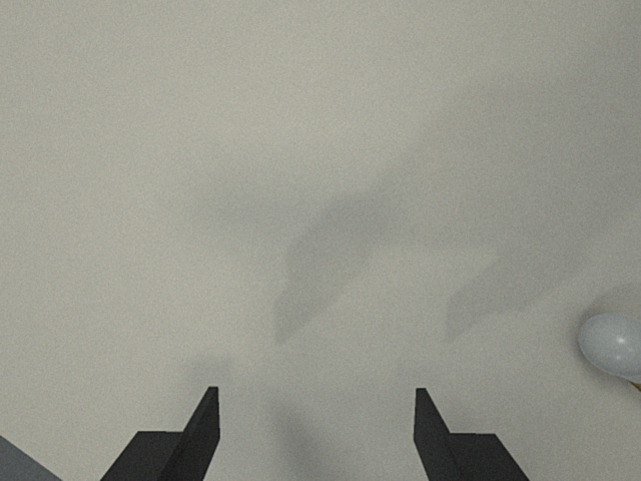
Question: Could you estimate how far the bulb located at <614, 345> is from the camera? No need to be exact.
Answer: Roughly 136 mm.

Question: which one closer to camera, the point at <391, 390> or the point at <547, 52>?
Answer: The point at <547, 52>.

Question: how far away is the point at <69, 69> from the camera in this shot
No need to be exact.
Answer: Roughly 131 mm.

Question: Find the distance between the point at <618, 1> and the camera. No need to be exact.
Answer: Roughly 130 mm.

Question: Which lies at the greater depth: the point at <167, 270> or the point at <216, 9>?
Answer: The point at <167, 270>.

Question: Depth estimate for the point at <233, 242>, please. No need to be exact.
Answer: Roughly 147 mm.

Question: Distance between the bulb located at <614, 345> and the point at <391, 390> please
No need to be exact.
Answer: Roughly 100 mm.

